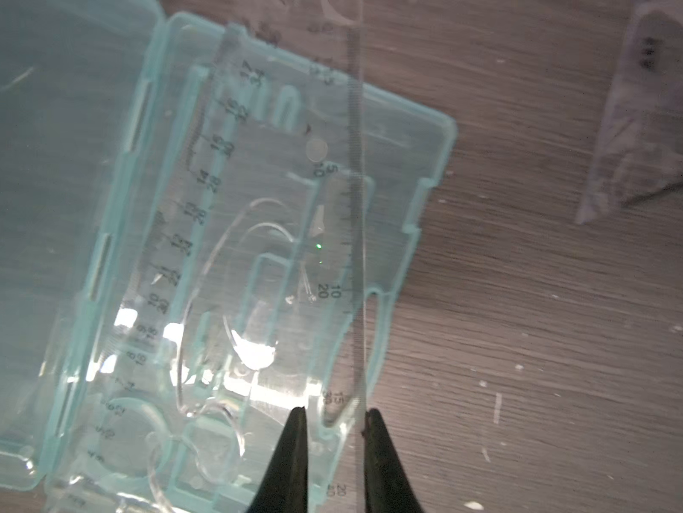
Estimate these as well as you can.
how far away is the ruler located at (190, 213) from the camera in this shot

approx. 15.5 centimeters

From the camera, how far is point (244, 304)?

approx. 15.9 centimeters

Is point (628, 143) in excess of 35 centimeters from the lens? Answer yes or no.

no

